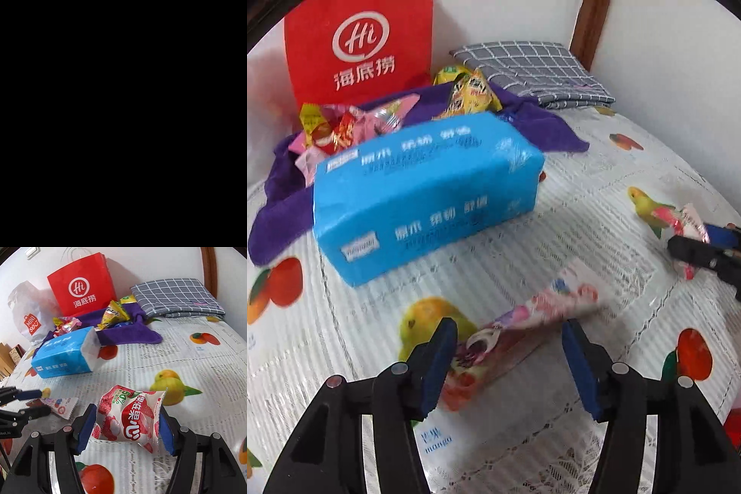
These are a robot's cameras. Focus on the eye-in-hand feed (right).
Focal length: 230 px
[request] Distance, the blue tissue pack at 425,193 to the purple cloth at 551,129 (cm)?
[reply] 18.7 cm
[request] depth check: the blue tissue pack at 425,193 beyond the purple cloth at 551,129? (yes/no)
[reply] no
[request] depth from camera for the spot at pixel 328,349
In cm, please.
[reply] 11.2 cm.
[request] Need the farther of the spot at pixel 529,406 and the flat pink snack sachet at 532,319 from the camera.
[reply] The farther one is the flat pink snack sachet at 532,319.
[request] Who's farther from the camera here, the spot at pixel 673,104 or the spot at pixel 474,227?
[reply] It would be the spot at pixel 673,104.
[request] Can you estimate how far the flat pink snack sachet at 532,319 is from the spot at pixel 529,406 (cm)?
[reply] Somewhere around 5.1 cm.
